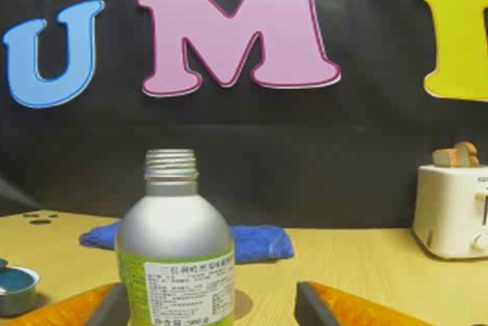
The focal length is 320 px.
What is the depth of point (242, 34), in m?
0.487
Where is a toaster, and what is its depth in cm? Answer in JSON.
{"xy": [463, 195], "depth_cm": 29.8}
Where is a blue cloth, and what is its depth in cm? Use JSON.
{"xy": [262, 241], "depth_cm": 46.7}
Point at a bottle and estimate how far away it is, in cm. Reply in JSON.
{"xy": [174, 246], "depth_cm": 15.9}
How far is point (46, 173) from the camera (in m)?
0.684
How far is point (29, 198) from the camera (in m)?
0.731
